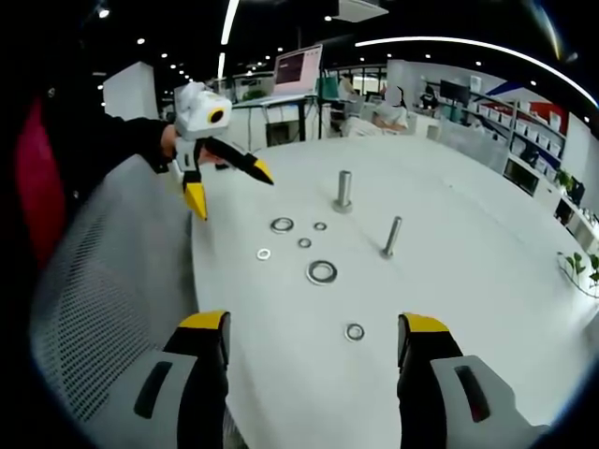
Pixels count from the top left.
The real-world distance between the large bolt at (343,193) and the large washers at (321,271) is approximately 0.135 m.
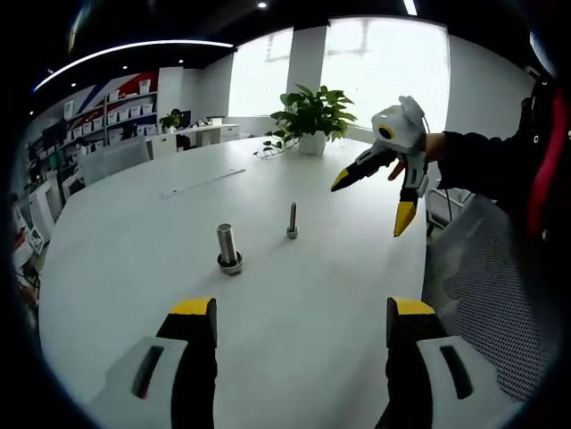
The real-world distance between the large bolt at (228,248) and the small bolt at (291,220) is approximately 0.118 m.
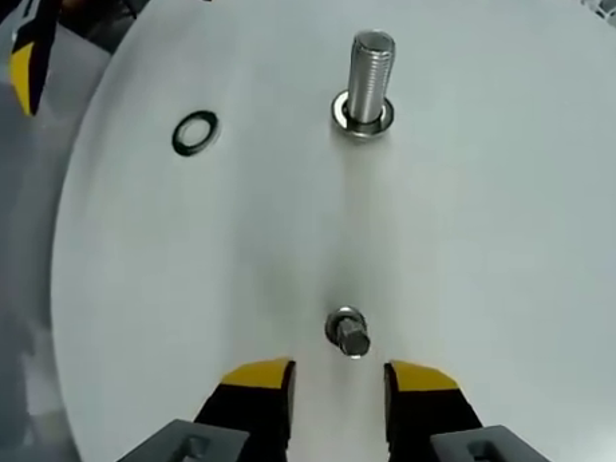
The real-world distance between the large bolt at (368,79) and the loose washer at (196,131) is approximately 0.116 m.
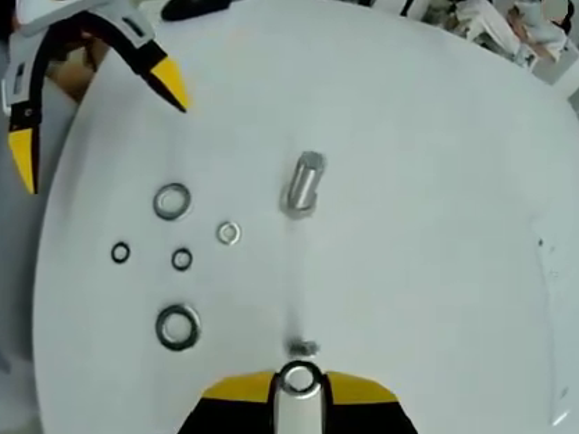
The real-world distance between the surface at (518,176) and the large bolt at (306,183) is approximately 0.344 m.
